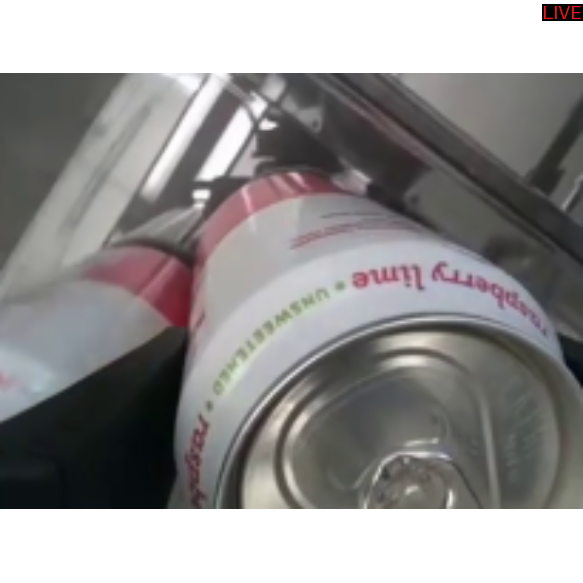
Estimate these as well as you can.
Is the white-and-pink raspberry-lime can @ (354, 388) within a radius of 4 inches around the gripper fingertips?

yep

